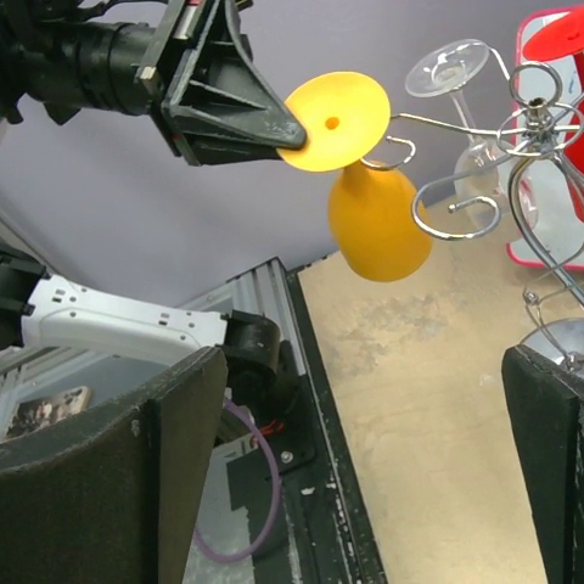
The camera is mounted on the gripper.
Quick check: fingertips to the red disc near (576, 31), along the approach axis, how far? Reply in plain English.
The axial distance from the jaws to the red disc near (576, 31) is 32.0cm.
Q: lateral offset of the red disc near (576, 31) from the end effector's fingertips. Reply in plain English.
To line the gripper up with the red disc near (576, 31), it needs to move 15.6cm to the right.
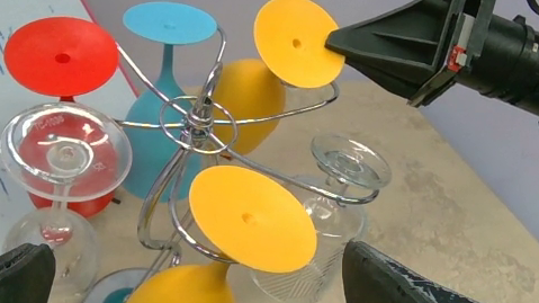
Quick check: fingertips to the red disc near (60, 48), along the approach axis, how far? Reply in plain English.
The axial distance from the jaws to the red disc near (60, 48) is 20.2cm.
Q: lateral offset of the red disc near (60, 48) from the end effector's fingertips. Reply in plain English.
To line the gripper up with the red disc near (60, 48), it needs to move 10.2cm to the left.
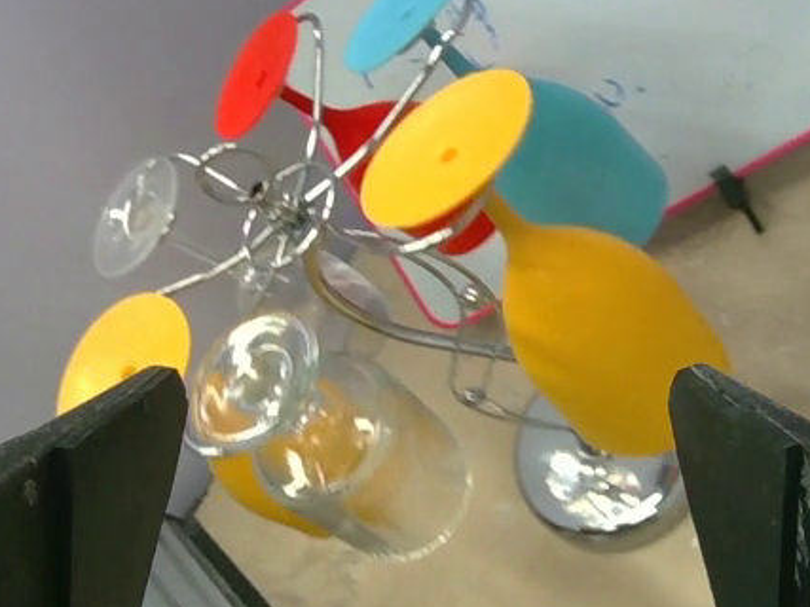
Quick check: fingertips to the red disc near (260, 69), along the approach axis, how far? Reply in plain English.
The axial distance from the jaws to the red disc near (260, 69) is 28.1cm.
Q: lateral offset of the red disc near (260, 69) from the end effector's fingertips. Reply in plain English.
To line the gripper up with the red disc near (260, 69), it needs to move 9.0cm to the left.
